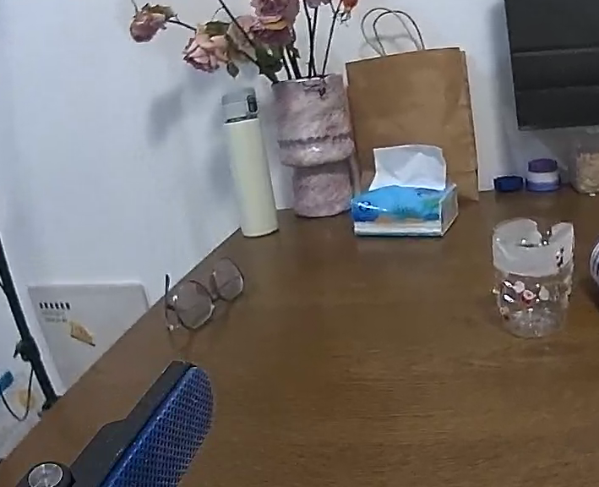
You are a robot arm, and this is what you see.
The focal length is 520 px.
**Question:** Give me the range from the camera to the spot at [138, 424].
**Answer:** 9.3 cm

**Question:** Is it the spot at [82, 467] or the spot at [476, 243] that's farther from the camera?
**Answer:** the spot at [476, 243]

**Question:** Out of the spot at [516, 310] and the spot at [447, 245], which one is the farther away?
**Answer:** the spot at [447, 245]

**Question:** depth from camera for the spot at [223, 177]
**Answer:** 104.6 cm

